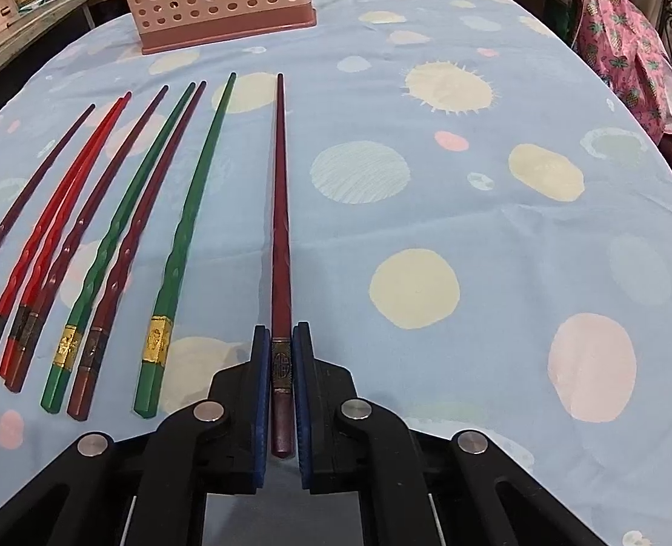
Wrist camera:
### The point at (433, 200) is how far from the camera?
approx. 16.8 cm

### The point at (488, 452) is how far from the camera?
approx. 6.3 cm

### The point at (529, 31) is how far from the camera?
approx. 29.7 cm

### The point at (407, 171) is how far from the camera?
approx. 18.0 cm

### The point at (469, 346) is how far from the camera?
approx. 13.0 cm

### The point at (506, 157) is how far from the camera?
approx. 18.3 cm

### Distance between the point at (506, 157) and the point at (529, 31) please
approx. 24.7 cm

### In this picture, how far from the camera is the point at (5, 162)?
approx. 21.9 cm

